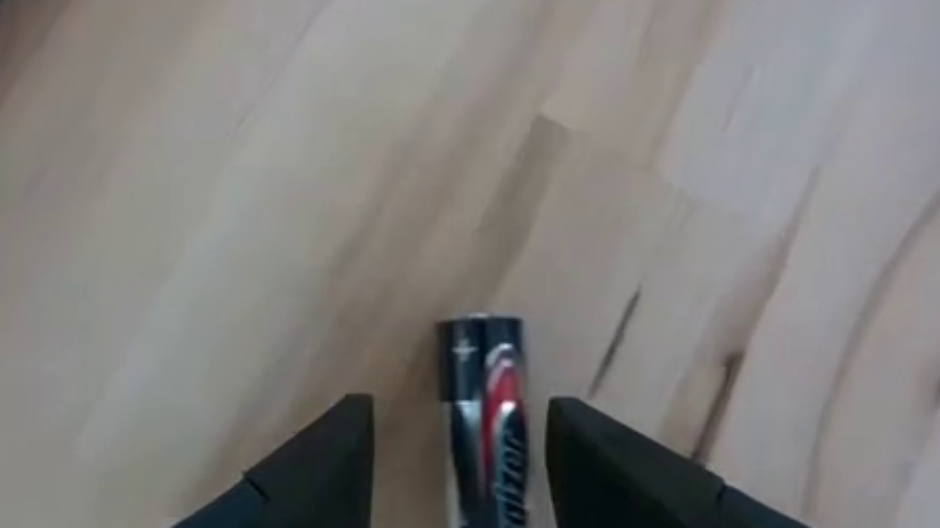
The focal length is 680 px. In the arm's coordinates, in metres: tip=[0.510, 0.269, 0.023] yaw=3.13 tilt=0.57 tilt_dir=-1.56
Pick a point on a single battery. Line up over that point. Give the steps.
Single battery: pixel (488, 480)
Going straight down, the gripper lands at: (465, 432)
Gap right in the picture ≈ 0.003 m
Gap up in the picture ≈ -0.007 m
Picture right, in the arm's axes = (cos(yaw), sin(yaw)) = (cos(3.13), sin(3.13)) = (-1.000, 0.012)
Picture up, in the arm's axes = (-sin(yaw), cos(yaw)) = (-0.012, -1.000)
Move = gap right · picture right + gap up · picture up = 0.003 · (-1.000, 0.012) + (-0.007) · (-0.012, -1.000) = (-0.003, 0.007) m
New position = tip + move = (0.510, 0.269) + (-0.003, 0.007) = (0.507, 0.276) m
Length of the move = √((-0.003)² + 0.007²) = 0.008 m
Lined up already (within 0.02 m)? 0.008 < 0.02, so yes
